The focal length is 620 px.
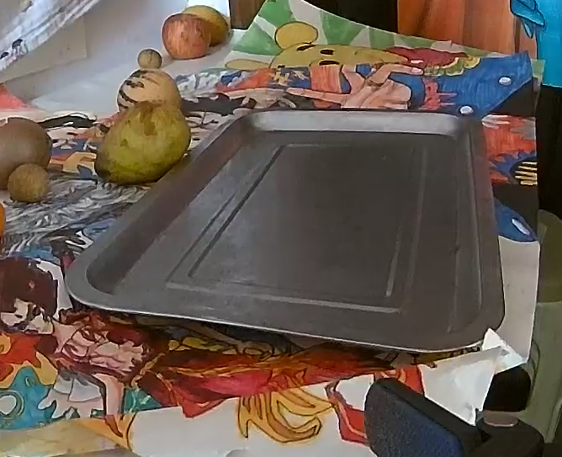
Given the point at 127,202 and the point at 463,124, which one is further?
the point at 463,124

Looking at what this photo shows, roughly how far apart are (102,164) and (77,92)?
290 millimetres

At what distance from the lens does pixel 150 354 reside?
26.2cm

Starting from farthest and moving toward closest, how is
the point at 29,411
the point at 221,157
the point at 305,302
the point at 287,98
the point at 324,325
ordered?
the point at 287,98 > the point at 221,157 > the point at 305,302 > the point at 324,325 > the point at 29,411

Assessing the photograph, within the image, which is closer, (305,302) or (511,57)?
(305,302)

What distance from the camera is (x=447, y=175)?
16.24 inches

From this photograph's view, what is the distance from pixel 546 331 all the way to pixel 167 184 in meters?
0.63

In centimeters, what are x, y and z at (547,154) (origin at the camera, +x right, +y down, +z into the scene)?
(46.3, -12.4, 101.2)

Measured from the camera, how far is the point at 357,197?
39.5 cm

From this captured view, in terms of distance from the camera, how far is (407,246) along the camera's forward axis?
0.34 meters

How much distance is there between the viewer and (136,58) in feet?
2.55

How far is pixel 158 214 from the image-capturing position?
1.198ft

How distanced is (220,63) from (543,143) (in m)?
0.58

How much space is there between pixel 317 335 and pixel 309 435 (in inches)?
3.25

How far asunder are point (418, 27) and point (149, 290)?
0.82 metres

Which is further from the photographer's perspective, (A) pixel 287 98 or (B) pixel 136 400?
(A) pixel 287 98

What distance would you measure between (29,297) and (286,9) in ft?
2.07

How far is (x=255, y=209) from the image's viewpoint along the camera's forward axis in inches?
15.15

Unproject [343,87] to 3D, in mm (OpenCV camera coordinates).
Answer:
(60, -129, 573)

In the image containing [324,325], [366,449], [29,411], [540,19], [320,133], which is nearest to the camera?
[366,449]

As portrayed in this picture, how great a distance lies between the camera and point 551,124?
0.98 metres

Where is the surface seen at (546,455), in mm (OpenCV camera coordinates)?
(40, 32, 82)

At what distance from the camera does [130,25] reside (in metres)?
0.76
